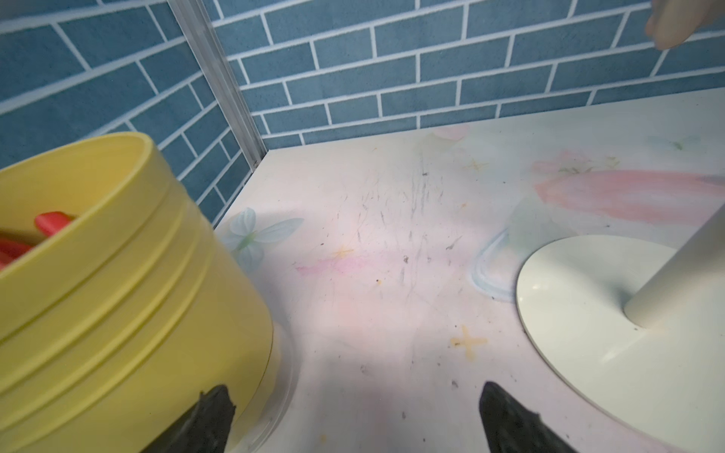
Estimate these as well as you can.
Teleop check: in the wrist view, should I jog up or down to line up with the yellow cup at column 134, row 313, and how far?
up by 3.5 centimetres
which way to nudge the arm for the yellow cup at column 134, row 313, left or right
left
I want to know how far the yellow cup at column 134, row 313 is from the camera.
about 7.8 centimetres
